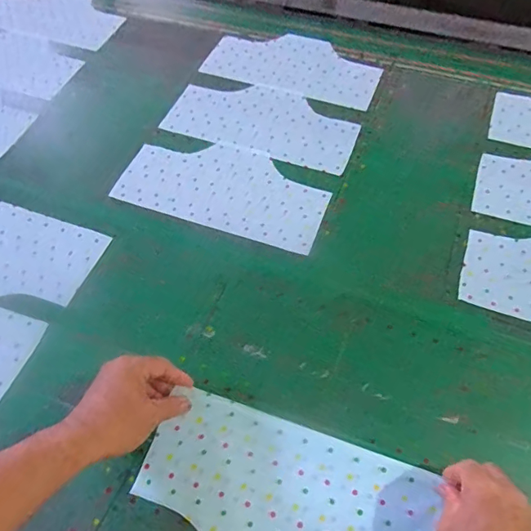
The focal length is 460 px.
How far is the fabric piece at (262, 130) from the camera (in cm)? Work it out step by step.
Endpoints: (177, 99), (354, 145)
Physical size ≈ 31.3 cm
Size in pixels = √((354 - 177)² + (145 - 99)²) = 183 px
Distance from the camera = focal length · physical size / size in pixels = 460 · 31.3 / 183 = 78.7 cm
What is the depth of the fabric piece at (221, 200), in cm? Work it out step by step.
Endpoints: (132, 160), (324, 216)
Physical size ≈ 31.0 cm
Size in pixels = √((324 - 132)² + (216 - 160)²) = 200 px
Distance from the camera = focal length · physical size / size in pixels = 460 · 31.0 / 200 = 71.3 cm
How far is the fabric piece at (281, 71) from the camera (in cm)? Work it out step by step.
Endpoints: (216, 45), (377, 85)
Physical size ≈ 31.3 cm
Size in pixels = √((377 - 216)² + (85 - 45)²) = 166 px
Distance from the camera = focal length · physical size / size in pixels = 460 · 31.3 / 166 = 86.7 cm
